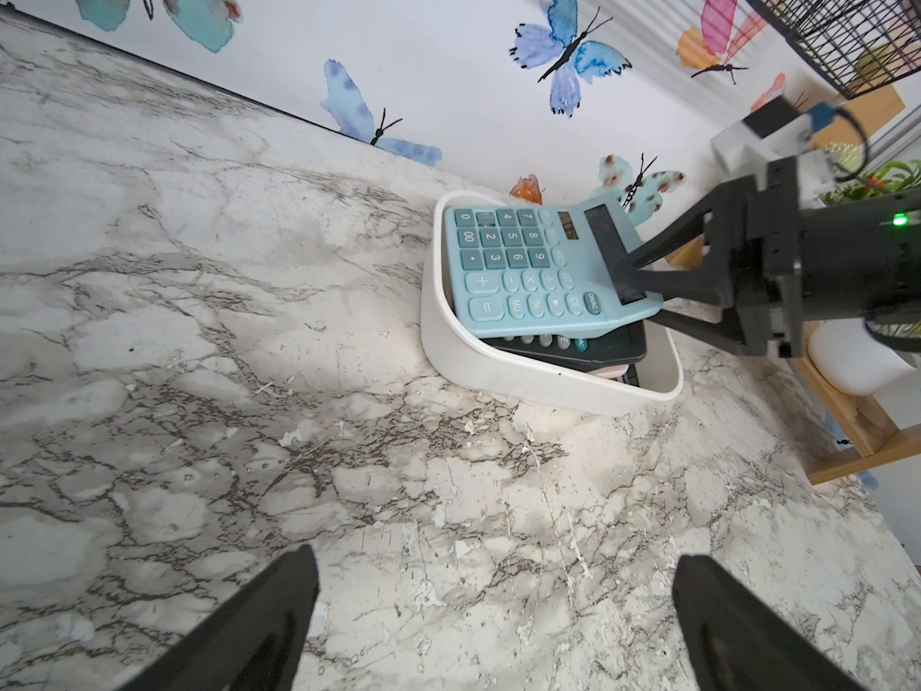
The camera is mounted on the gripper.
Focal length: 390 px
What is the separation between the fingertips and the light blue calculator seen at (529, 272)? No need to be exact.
Around 0.21 metres to the light blue calculator seen at (529, 272).

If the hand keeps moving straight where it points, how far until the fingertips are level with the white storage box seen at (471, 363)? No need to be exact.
0.17 metres along the approach axis.

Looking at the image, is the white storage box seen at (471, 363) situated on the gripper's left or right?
Going by the photo, left.

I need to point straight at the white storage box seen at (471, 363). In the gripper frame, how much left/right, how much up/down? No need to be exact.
The alignment correction needed for the white storage box seen at (471, 363) in the gripper frame is 0.02 metres left and 0.04 metres down.

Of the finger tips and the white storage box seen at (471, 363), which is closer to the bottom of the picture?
The finger tips are nearer the bottom of the picture than the white storage box seen at (471, 363).

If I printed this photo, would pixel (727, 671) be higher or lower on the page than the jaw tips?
In the photo, pixel (727, 671) appears lower than the jaw tips.

